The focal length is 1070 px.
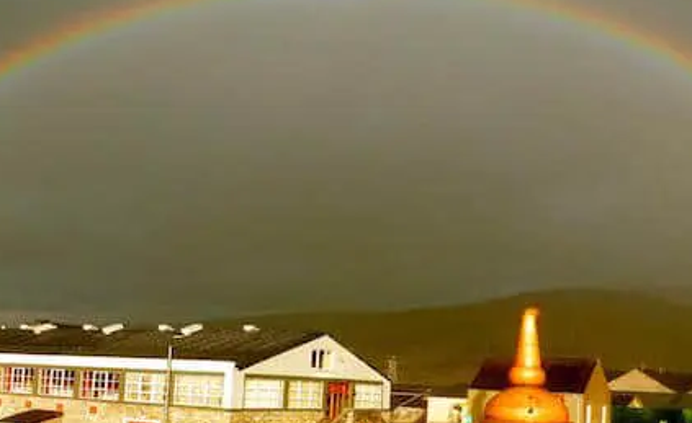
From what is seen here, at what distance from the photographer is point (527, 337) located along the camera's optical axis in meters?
57.3

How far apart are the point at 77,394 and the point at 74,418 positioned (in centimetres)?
138

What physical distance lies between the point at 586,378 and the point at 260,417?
2710 centimetres

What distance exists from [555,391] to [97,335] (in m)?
28.2

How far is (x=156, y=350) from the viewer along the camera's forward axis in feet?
170

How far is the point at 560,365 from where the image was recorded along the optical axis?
71019 mm

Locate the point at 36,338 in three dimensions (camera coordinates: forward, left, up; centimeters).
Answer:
(6159, 1761, -729)

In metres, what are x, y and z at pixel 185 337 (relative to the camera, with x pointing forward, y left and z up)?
(56.28, 8.38, -6.60)

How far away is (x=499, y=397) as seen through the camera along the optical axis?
56107 millimetres

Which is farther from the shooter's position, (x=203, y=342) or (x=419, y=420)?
(x=419, y=420)

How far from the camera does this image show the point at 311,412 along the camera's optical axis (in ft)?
170

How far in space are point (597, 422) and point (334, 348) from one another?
79.5 feet

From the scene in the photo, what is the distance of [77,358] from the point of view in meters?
54.4

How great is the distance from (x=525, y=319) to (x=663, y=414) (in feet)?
64.1

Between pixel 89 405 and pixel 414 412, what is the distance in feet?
85.4

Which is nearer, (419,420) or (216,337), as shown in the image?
(216,337)

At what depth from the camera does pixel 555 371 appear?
69.8 metres

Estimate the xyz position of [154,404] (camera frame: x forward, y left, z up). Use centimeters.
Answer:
(5053, 898, -907)

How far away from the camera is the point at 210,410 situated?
4807cm

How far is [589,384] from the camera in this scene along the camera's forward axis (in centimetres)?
6822

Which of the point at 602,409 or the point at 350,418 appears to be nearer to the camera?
the point at 350,418
